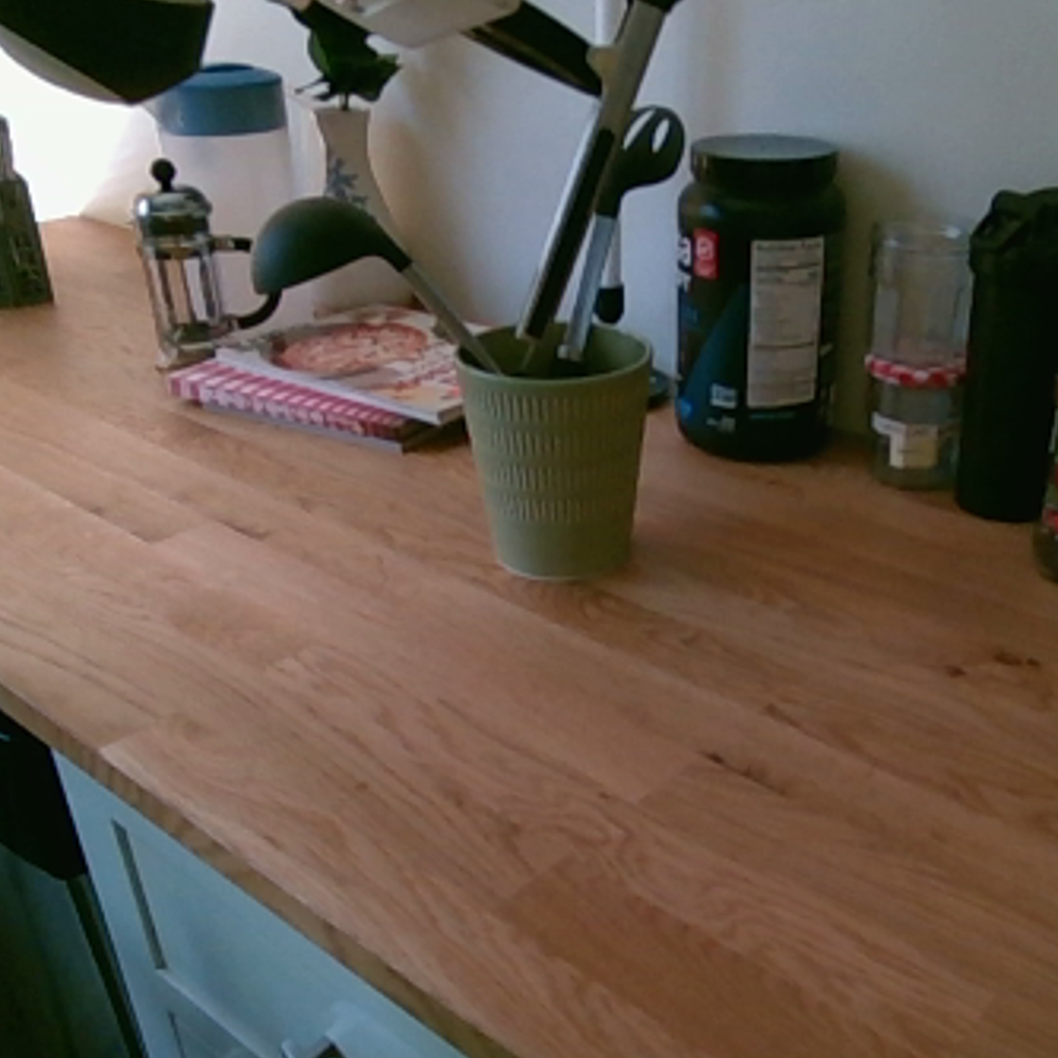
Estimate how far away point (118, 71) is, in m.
0.52
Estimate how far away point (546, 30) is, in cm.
69.4
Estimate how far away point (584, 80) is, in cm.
71.9
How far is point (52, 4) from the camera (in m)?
0.49
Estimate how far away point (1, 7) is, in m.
0.49
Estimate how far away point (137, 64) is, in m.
0.53
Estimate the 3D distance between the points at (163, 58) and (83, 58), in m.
0.03
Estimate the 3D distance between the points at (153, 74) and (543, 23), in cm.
24.0
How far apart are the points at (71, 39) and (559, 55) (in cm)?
28.3
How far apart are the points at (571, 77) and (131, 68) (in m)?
0.27
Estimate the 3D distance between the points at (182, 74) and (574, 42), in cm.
24.3
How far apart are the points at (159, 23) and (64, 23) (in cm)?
3.9
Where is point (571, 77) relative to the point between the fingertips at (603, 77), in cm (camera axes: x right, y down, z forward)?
-1.7, 0.8, -1.7
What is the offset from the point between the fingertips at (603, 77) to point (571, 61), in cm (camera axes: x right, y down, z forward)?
-1.7, 0.1, -2.3
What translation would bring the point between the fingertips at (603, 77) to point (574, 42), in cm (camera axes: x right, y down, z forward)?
-1.5, -0.8, -2.6
